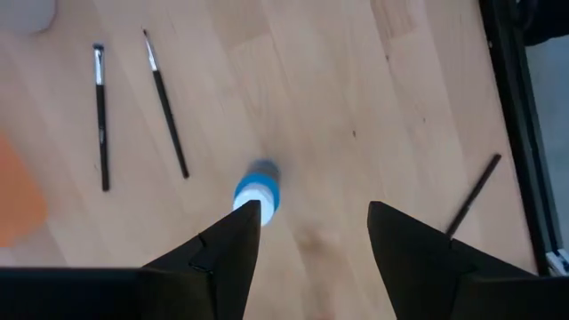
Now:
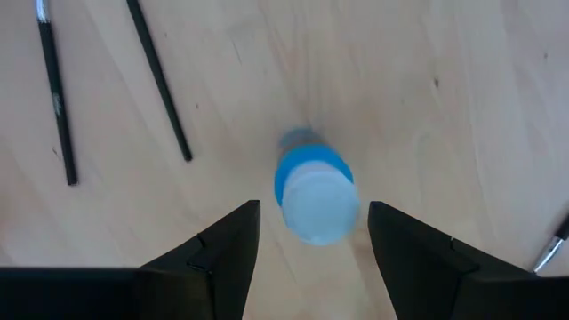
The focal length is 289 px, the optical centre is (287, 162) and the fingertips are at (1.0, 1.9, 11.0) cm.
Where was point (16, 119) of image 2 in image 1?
[72, 145]
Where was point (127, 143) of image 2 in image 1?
[145, 164]
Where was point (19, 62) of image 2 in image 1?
[79, 109]
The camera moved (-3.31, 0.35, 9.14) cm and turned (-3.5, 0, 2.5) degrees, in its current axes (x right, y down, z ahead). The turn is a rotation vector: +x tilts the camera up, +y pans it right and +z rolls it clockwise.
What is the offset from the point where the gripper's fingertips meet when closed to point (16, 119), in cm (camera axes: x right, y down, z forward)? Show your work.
Match in image 1: (72, 145)
Lens distortion: small
With the camera's turn undone = (72, 145) rotated by (3.5, 0, -2.5) degrees = (70, 137)
Disparity in x = 70 - 16 = 54 px
Pixels from centre = 70 - 287 = -217 px
Depth = (focal length × move right - pixels from centre × move ahead) / disparity = (289 × (-3.31) - (-217) × 9.14) / 54 = (-956.59 - (-1983.38)) / 54 = 1026.79 / 54 = 19.0 cm
Right of the camera ≈ -18.1 cm
Down from the camera ≈ -2.9 cm
From the fingertips = (right, down, depth) - fingertips = (-18.1, -2.9, 19.0) - (1.0, 1.9, 11.0) = (-19.1, -4.8, 8.0) cm
If I closed now, would that point be between the fingertips? no
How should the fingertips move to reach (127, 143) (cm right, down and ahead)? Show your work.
Match in image 1: (145, 164)
Lens distortion: small
With the camera's turn undone = (145, 164) rotated by (3.5, 0, -2.5) degrees = (145, 153)
Disparity in x = 145 - 127 = 18 px
Pixels from centre = 145 - 287 = -142 px
Depth = (focal length × move right - pixels from centre × move ahead) / disparity = (289 × (-3.31) - (-142) × 9.14) / 18 = (-956.59 - (-1297.88)) / 18 = 341.29 / 18 = 19.0 cm
Right of the camera = (x - centre x) × depth / focal length = (127 - 287) × 19.0 / 289 = -10.5 cm
Down from the camera = (y - centre y) × depth / focal length = (143 - 162) × 19.0 / 289 = -1.2 cm
From the fingertips = (right, down, depth) - fingertips = (-10.5, -1.2, 19.0) - (1.0, 1.9, 11.0) = (-11.5, -3.1, 8.0) cm
If I closed now, would that point be between the fingertips? no
